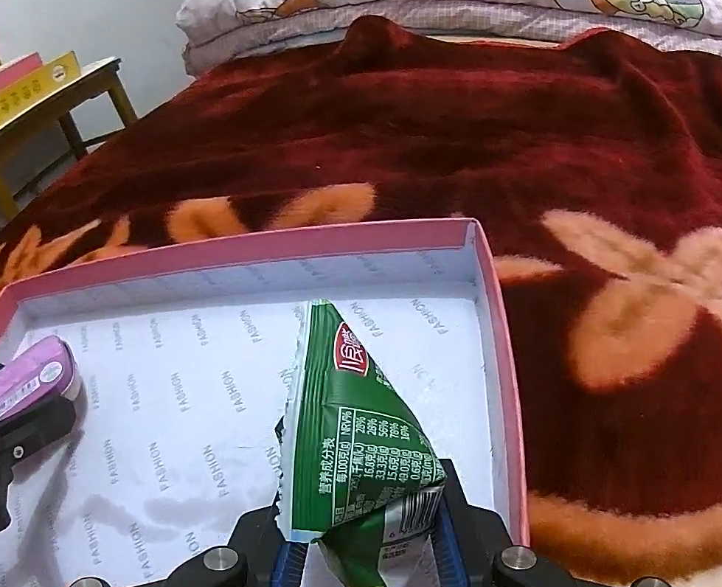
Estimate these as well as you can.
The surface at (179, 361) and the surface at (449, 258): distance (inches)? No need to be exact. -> 5 inches
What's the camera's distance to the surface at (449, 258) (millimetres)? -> 191 millimetres
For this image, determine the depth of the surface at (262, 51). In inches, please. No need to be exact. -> 35 inches
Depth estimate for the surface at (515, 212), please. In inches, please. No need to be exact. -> 10 inches
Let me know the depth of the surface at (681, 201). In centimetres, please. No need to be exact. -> 24 centimetres
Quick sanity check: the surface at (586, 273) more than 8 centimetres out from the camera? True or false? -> true
